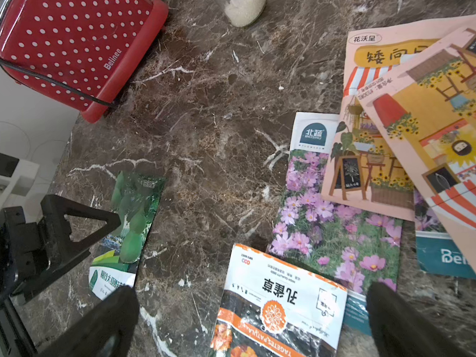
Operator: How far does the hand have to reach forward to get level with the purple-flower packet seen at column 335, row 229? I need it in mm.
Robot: 101 mm along the approach axis.
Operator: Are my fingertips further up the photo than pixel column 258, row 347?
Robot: Yes.
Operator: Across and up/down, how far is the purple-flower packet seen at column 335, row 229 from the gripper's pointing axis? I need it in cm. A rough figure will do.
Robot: Move 7 cm right and 6 cm down.
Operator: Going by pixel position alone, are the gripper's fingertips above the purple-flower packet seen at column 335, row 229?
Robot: No.
